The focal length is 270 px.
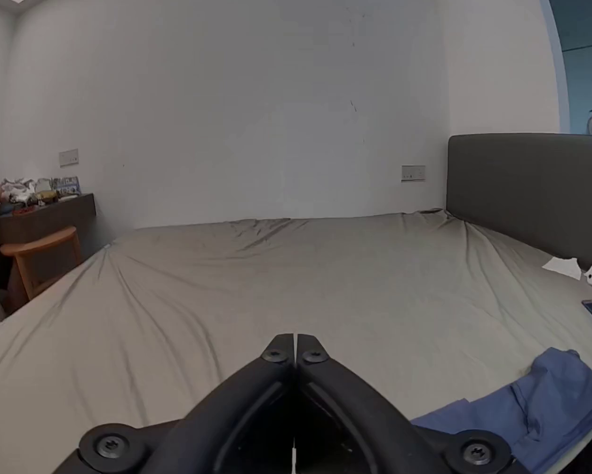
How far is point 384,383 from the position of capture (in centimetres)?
40.8

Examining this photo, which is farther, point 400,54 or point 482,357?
point 400,54

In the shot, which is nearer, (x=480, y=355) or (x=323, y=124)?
(x=480, y=355)

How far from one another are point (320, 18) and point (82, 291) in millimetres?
1745

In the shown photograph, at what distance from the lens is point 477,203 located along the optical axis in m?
1.257

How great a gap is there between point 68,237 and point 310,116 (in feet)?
4.591

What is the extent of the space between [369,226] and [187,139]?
108.6cm

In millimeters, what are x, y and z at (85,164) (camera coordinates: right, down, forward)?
(-1302, -419, 1280)

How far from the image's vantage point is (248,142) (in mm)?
1375

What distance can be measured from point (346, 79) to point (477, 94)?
2.553 ft

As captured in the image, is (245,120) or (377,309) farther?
(245,120)

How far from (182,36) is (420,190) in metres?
1.717

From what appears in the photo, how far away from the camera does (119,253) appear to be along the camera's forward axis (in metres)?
1.027

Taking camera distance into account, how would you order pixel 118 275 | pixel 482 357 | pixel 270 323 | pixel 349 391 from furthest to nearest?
pixel 118 275, pixel 270 323, pixel 482 357, pixel 349 391

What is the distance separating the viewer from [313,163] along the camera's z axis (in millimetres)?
1446

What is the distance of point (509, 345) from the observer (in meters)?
0.425

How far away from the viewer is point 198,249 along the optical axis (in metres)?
1.083

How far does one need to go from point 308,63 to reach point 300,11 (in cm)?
35.0

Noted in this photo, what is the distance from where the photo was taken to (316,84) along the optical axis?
4.317 feet

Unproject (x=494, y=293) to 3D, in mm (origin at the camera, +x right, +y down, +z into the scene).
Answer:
(564, 173, 621)

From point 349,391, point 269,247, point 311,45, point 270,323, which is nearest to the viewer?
point 349,391

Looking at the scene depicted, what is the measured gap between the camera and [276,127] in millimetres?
1367

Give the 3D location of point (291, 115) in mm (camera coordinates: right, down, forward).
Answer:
(-25, -661, 1356)
